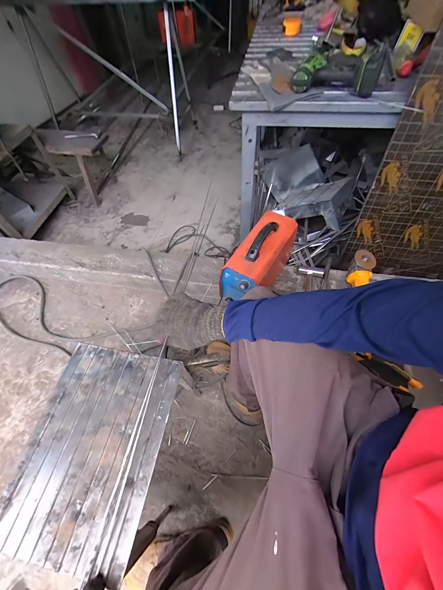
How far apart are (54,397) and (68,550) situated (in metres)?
0.248

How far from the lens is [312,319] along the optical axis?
36.4 centimetres

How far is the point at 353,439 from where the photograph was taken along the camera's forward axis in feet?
1.302

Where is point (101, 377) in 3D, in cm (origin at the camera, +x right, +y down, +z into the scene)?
(-25.8, 17.7, 52.3)

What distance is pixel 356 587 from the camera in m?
0.302

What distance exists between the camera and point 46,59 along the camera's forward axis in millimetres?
1899

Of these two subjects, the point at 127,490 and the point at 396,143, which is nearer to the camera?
the point at 127,490

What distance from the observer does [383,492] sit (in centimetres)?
27.3

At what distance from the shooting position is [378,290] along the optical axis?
318 millimetres

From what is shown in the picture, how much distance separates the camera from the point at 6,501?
419 mm

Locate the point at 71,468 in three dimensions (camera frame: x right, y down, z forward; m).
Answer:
(-0.274, 0.317, 0.442)

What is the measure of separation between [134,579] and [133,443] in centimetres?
46.6

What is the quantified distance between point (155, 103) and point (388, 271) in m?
2.288

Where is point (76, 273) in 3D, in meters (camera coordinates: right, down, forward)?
(-0.656, -0.095, 1.097)

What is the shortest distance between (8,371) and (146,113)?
95.53 inches

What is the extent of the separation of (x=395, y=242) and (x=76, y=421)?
3.850 feet

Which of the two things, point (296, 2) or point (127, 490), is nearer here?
point (127, 490)

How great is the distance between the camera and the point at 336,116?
0.759 meters

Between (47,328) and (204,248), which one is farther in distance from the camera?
(204,248)

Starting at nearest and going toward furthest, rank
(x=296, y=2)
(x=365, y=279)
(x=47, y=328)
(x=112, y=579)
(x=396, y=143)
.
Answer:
(x=112, y=579) < (x=396, y=143) < (x=365, y=279) < (x=47, y=328) < (x=296, y=2)

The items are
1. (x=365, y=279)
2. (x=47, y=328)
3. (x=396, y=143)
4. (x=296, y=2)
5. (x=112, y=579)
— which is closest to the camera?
(x=112, y=579)

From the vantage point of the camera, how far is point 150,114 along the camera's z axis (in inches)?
89.00

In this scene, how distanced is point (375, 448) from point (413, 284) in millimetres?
260
